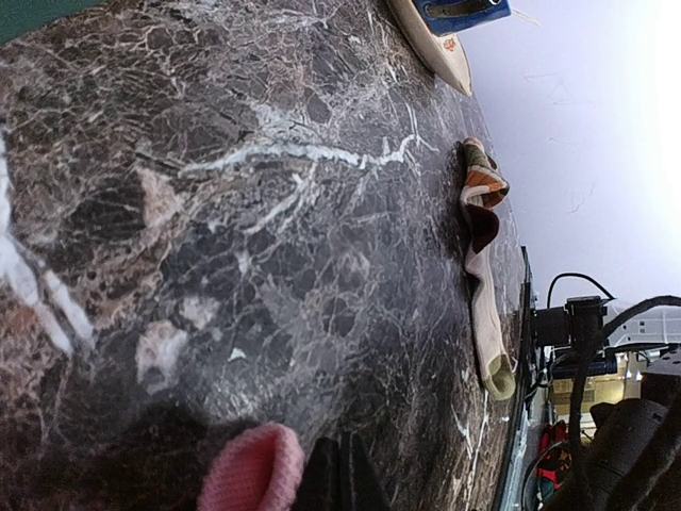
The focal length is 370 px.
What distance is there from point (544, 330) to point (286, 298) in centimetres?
54.1

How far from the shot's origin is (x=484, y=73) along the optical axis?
0.57 meters

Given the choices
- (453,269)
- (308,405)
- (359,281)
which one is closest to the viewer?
(308,405)

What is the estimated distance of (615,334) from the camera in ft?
1.32

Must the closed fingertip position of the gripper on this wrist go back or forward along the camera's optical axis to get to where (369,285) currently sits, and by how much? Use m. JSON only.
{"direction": "forward", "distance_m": 0.061}

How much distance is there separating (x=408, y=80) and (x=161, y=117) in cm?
21.9

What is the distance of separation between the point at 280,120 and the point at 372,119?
77 millimetres

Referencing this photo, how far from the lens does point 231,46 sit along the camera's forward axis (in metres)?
0.11

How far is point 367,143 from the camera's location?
0.17 metres

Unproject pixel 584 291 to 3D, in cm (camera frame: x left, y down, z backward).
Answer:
(-56.5, 7.6, -68.1)

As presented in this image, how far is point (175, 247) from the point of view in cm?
8.2

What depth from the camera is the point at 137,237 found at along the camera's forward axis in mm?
74

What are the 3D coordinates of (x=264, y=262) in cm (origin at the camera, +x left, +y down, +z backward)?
(2.0, 0.2, -10.6)

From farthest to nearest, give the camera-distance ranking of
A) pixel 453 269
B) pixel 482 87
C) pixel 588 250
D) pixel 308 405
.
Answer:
1. pixel 588 250
2. pixel 482 87
3. pixel 453 269
4. pixel 308 405

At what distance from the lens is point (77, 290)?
0.200 ft

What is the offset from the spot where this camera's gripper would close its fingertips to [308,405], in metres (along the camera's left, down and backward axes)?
(0.010, -0.005, -0.019)

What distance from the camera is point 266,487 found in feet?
0.26

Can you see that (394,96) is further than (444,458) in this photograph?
Yes

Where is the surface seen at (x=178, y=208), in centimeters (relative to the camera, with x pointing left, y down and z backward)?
(3.8, -1.2, -8.4)

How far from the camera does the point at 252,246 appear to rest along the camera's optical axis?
0.10 metres

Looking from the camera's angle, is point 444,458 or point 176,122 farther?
point 444,458

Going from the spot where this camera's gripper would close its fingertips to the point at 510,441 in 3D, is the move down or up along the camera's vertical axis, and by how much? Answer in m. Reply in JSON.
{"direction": "down", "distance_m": 0.167}

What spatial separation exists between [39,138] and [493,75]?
0.69 m

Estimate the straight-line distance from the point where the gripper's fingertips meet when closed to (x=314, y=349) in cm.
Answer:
3.5

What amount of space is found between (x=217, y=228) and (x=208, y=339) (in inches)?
1.14

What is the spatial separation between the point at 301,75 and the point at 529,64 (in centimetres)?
59.4

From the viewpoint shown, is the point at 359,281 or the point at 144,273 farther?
the point at 359,281
